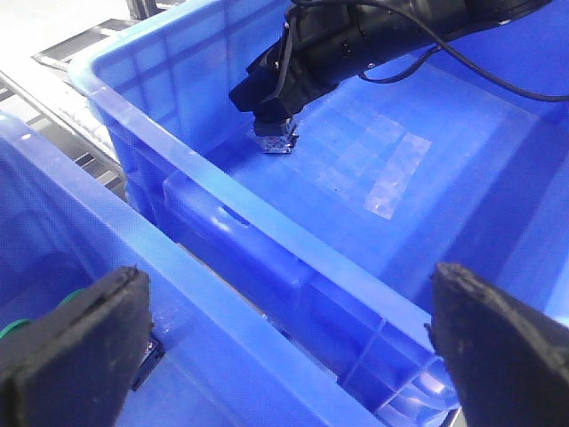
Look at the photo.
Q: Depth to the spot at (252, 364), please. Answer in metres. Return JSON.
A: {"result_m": 0.194}
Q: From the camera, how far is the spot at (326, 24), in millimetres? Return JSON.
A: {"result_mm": 325}
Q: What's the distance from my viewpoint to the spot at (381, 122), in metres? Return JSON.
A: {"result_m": 0.518}
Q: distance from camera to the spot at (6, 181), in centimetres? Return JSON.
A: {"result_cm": 28.6}
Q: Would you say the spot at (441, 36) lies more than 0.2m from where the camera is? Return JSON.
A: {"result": true}
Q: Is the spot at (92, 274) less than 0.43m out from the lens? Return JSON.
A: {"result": true}
